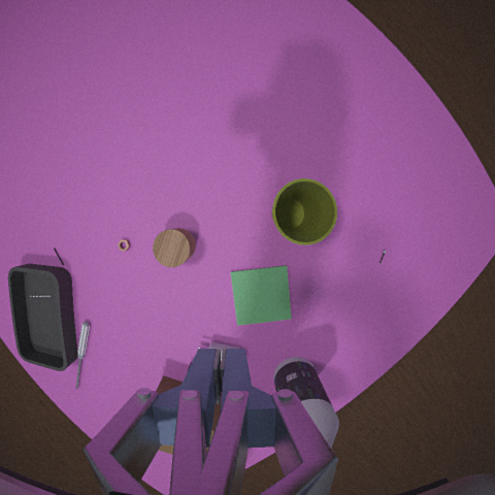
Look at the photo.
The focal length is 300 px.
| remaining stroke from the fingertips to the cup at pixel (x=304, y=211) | 29.3 cm. |
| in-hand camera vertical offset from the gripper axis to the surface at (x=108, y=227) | 4.8 cm up. |
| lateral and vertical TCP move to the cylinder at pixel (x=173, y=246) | 7.8 cm to the left / 2.4 cm up. |
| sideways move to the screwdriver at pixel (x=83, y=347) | 25.4 cm to the left. |
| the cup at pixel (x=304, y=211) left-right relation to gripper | Right. |
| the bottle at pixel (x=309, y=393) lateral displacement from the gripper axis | 9.2 cm to the right. |
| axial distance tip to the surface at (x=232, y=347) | 28.4 cm. |
